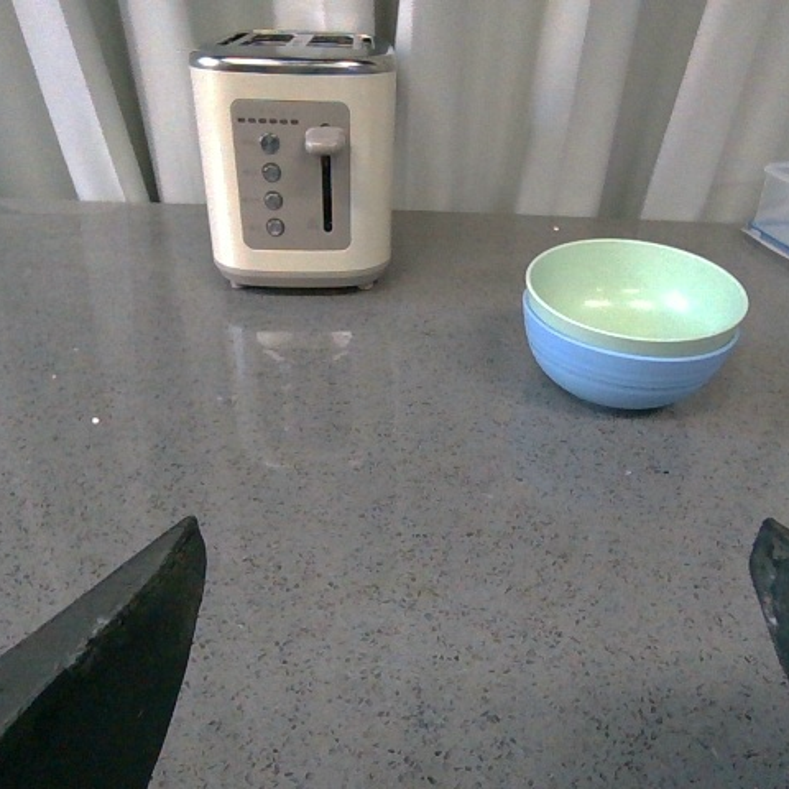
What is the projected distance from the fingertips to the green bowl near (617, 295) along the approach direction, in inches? Close to 14.9 inches.
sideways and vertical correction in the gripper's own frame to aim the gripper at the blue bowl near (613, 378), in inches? Go 4.4 inches right and 4.3 inches down.
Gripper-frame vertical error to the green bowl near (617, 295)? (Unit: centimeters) The gripper should go 10.2 centimeters down.
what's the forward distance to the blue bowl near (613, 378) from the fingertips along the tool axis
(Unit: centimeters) The blue bowl near (613, 378) is 26.3 centimeters ahead.
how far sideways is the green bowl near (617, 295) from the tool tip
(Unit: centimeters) Close to 14.3 centimeters right.
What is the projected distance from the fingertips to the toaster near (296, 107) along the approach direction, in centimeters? Close to 42.9 centimeters.
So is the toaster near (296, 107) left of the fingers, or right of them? The answer is left.
